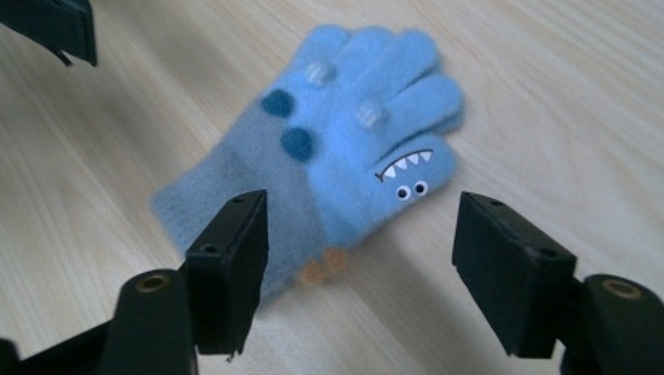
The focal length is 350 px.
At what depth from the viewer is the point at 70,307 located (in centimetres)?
15.5

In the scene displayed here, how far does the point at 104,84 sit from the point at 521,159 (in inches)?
8.27

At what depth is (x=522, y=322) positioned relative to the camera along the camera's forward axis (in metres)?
0.069

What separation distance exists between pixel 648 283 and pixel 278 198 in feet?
0.455

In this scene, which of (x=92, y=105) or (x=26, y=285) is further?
(x=92, y=105)

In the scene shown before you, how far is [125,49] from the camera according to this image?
19.1 cm

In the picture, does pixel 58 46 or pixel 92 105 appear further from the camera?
pixel 92 105

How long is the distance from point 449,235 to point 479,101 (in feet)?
0.201

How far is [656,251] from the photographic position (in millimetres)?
130

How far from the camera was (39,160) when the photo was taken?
0.179 meters

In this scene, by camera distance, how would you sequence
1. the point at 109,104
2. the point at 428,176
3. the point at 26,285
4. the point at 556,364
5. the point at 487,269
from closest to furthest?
the point at 487,269, the point at 556,364, the point at 428,176, the point at 26,285, the point at 109,104

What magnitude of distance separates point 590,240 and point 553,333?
0.283 ft

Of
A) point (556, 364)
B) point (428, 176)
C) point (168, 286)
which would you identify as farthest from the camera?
point (428, 176)

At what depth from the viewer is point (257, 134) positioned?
13.7 cm

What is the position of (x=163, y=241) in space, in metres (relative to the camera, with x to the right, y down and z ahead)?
(-0.076, 0.025, 0.157)

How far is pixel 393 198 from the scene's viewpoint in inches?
5.27

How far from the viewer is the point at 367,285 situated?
0.141 m

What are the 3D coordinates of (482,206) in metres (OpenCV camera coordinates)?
(0.038, 0.005, 0.088)

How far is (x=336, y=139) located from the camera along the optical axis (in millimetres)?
136

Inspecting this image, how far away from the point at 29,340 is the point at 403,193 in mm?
176

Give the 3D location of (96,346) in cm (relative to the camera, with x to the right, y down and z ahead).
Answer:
(-4.2, 2.8, 6.1)

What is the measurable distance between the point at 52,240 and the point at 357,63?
0.545 feet
